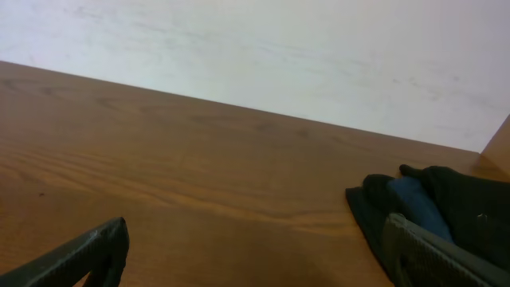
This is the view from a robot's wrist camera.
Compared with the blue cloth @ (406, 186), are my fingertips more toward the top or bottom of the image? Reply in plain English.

The fingertips are nearer the bottom of the image than the blue cloth @ (406, 186).

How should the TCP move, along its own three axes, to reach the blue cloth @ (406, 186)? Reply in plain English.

The TCP reaches the blue cloth @ (406, 186) after a tool-frame translation of 23.8 cm right, 15.8 cm down and 26.5 cm forward.

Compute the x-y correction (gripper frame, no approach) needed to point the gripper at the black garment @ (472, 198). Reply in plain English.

The alignment correction needed for the black garment @ (472, 198) in the gripper frame is 31.7 cm right and 15.8 cm down.

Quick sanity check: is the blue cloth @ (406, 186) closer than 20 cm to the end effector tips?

Nope.

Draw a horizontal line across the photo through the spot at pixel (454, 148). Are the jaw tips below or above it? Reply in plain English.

In the photo, the jaw tips are below the spot at pixel (454, 148).

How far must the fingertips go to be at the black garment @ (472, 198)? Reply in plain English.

The distance separating the black garment @ (472, 198) from the fingertips is 42.5 cm.

